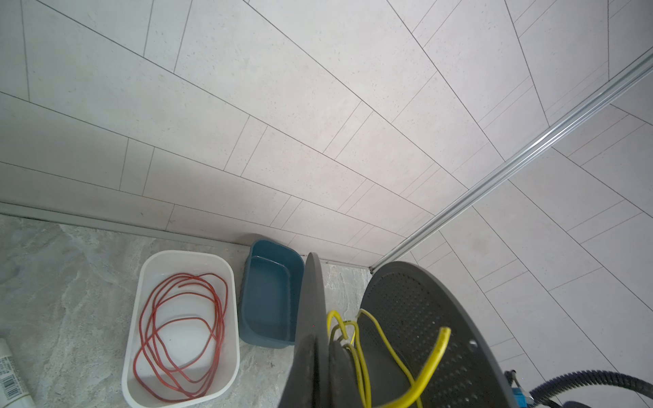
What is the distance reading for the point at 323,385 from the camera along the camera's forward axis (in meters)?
0.070

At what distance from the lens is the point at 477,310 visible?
71.0 cm

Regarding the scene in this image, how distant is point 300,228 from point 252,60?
43.4 cm

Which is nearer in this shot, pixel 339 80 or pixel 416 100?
pixel 339 80

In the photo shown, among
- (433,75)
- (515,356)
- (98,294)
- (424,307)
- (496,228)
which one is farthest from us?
(496,228)

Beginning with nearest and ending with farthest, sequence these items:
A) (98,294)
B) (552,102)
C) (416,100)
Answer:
(98,294), (416,100), (552,102)

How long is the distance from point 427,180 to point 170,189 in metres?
0.675

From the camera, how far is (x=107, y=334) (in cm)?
36.9

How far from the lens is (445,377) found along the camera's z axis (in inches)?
3.87

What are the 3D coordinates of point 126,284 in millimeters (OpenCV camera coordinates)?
(-353, 116, 425)

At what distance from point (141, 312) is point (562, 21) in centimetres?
93.2

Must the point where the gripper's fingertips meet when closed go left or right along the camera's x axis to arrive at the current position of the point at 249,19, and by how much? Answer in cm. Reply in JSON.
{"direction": "left", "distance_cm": 9.2}

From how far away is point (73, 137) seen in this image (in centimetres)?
36.7

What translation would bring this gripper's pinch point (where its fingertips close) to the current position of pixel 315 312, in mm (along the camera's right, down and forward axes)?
(1, -14, 0)

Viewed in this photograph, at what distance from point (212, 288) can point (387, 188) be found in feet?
1.699

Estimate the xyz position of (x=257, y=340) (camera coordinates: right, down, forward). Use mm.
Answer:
(-116, 230, 457)

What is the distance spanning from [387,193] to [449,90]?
28.2 centimetres

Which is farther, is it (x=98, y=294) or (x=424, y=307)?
(x=98, y=294)

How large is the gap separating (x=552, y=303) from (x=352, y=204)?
573mm

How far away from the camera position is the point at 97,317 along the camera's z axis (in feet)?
1.224

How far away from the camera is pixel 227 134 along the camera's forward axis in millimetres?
430

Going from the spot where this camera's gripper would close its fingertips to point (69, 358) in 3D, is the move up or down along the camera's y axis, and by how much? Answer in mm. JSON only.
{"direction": "down", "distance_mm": 140}

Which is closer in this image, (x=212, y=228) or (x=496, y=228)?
(x=212, y=228)

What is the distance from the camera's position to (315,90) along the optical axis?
0.415 m

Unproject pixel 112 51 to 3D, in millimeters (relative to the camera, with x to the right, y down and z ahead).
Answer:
(-274, -211, 308)

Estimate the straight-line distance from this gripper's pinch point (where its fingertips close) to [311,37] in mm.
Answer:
406

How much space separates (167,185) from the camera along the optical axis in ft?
1.553
